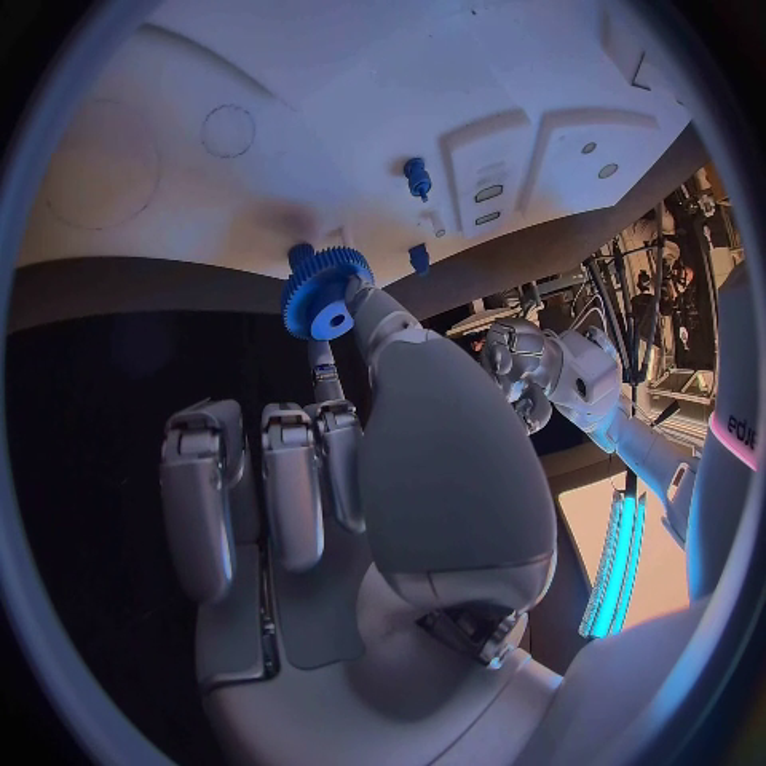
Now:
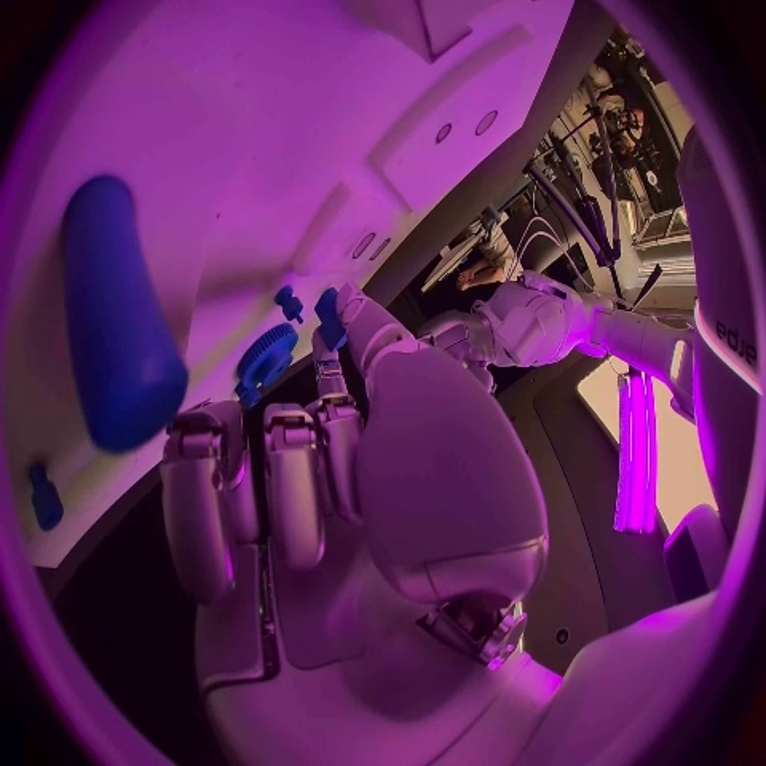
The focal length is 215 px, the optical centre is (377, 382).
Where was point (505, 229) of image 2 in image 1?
[540, 316]
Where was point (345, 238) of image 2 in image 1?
[493, 165]
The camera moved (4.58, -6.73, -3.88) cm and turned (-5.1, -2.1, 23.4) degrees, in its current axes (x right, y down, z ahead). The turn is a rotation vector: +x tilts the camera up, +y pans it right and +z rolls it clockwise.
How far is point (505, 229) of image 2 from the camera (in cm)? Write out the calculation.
Same point in image 1: (540, 316)
Lens distortion: too large to triangulate
Estimated depth ≈ 111.7 cm
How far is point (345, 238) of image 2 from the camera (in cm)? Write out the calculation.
Same point in image 1: (493, 165)
Lens distortion: too large to triangulate
Estimated depth ≈ 12.4 cm
